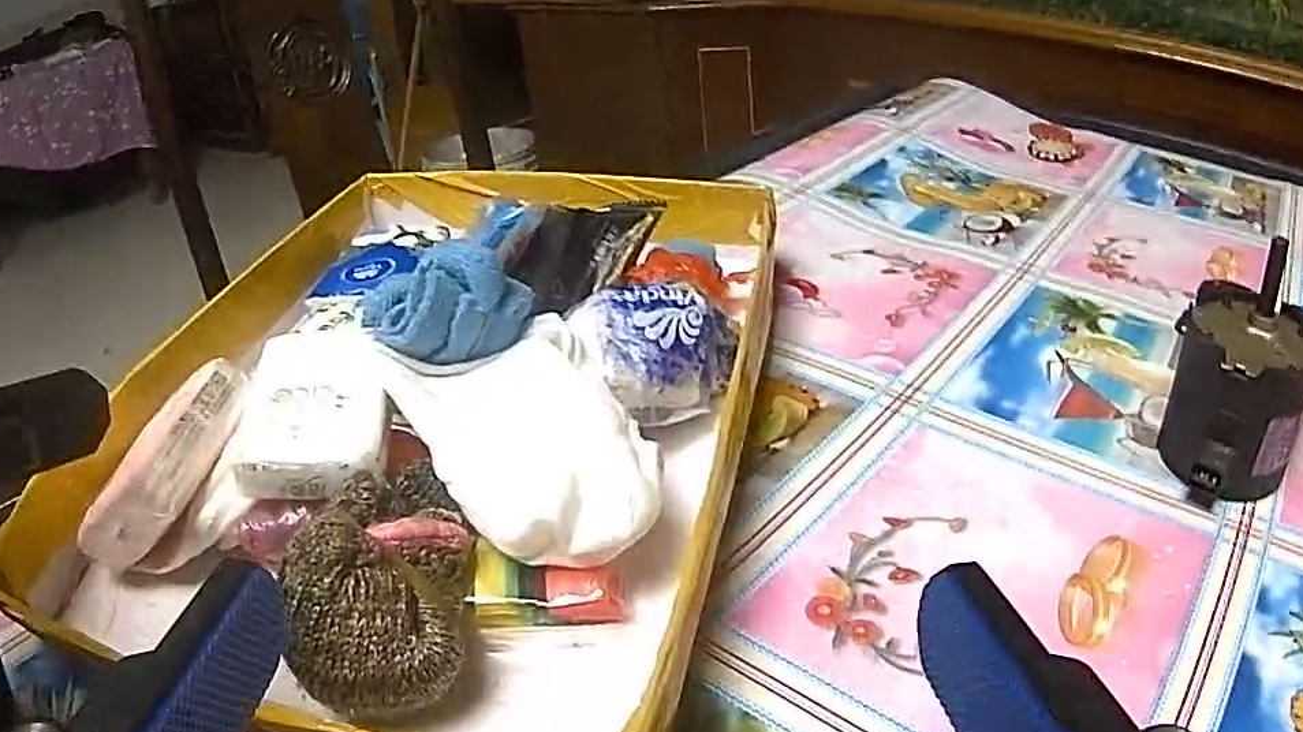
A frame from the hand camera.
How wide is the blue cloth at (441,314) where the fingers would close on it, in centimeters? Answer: About 4.6 centimeters.
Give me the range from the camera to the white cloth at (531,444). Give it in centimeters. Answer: About 24.0 centimeters.
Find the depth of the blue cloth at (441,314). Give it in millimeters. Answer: About 278 millimeters.
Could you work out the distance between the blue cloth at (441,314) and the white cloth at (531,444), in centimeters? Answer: About 6.4 centimeters.
